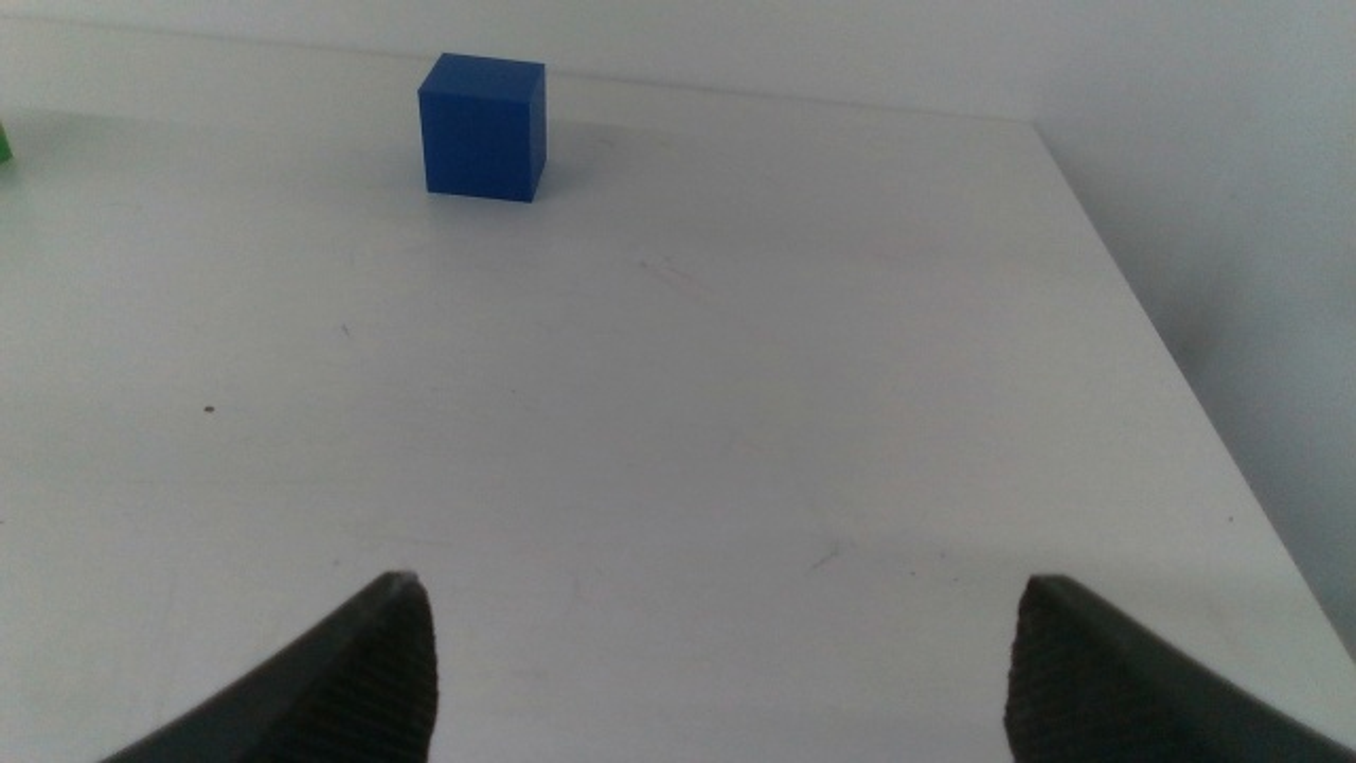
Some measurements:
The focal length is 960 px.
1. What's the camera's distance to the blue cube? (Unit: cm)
44.1cm
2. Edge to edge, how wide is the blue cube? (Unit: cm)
6.0cm
